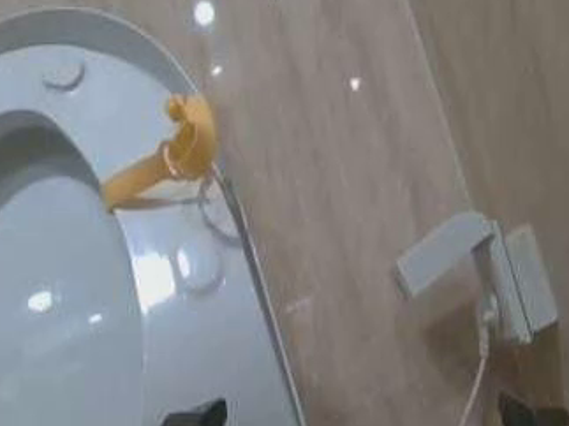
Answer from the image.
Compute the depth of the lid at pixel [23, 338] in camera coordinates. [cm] 48.1 centimeters
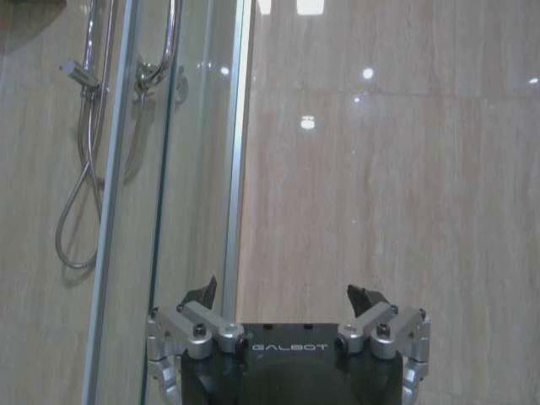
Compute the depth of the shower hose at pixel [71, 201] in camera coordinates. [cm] 75.9 centimeters
